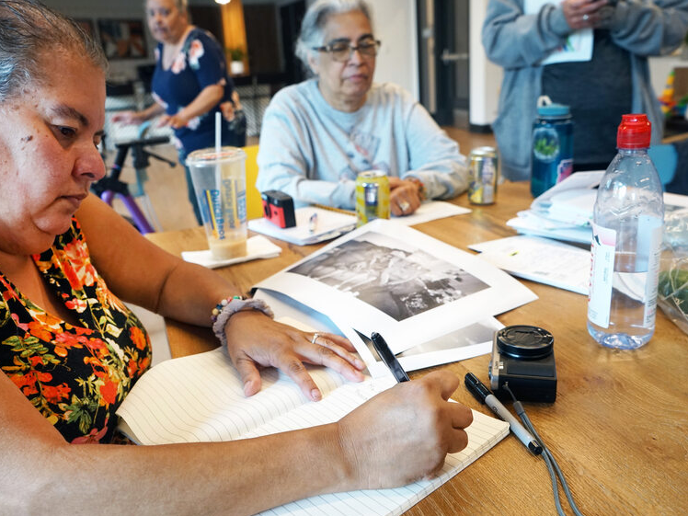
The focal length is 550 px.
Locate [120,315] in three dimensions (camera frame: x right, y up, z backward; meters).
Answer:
(-0.34, -0.09, -0.85)

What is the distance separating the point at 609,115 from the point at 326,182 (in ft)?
3.23

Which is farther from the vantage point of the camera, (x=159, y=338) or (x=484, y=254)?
(x=159, y=338)

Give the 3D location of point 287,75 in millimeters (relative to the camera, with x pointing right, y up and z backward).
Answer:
(-989, 3187, -9701)

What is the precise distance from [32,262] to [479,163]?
106 centimetres

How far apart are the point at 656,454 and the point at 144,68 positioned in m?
6.41

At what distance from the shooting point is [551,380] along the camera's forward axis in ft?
2.00

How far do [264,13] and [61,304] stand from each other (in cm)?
1276

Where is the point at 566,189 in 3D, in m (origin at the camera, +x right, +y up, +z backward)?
(0.48, 0.15, -1.19)

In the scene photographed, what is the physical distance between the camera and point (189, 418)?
2.12 feet

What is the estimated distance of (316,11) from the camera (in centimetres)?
174

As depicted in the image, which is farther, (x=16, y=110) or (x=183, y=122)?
(x=183, y=122)

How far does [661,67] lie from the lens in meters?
5.27

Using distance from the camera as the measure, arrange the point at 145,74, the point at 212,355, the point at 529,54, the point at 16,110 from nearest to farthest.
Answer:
the point at 16,110
the point at 212,355
the point at 529,54
the point at 145,74

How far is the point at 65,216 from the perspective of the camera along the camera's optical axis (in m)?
0.67

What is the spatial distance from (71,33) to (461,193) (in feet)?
3.90

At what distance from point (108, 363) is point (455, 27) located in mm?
7870

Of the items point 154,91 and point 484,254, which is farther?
point 154,91

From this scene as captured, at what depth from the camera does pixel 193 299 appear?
2.99 feet

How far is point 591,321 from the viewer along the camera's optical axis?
734 mm

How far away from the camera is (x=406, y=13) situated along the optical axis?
25.2 feet

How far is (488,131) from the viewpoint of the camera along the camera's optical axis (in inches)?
271

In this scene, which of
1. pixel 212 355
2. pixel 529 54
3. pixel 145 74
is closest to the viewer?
pixel 212 355
